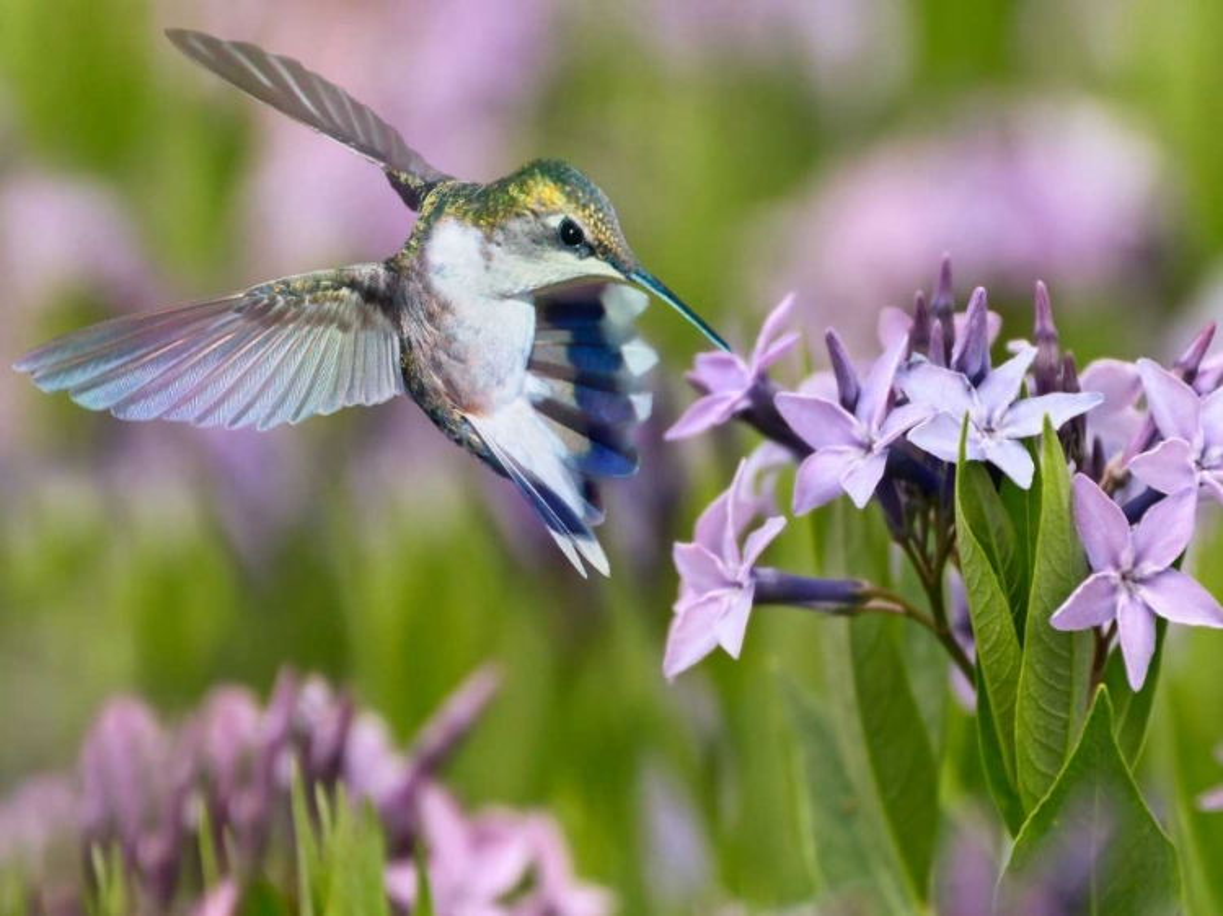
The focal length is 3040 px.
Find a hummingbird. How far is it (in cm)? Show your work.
Pixel: (411, 318)
Edges: (30, 352), (724, 347)
Size in the image = sqrt((724 - 30)**2 + (352 - 347)**2) = 694 px
True size ~ 8.6 cm
Distance from the camera = focal length * true size / size in the image = 3040 * 8.6 / 694 = 37.7 cm
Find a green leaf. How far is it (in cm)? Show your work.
Pixel: (1046, 642)
Edges: (1033, 805), (1046, 418)
Size in the image = sqrt((1046 - 1033)**2 + (805 - 418)**2) = 387 px
True size ~ 5.5 cm
Distance from the camera = focal length * true size / size in the image = 3040 * 5.5 / 387 = 43.2 cm
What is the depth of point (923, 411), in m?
0.42
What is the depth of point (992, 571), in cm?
42.4
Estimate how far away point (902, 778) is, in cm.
49.1
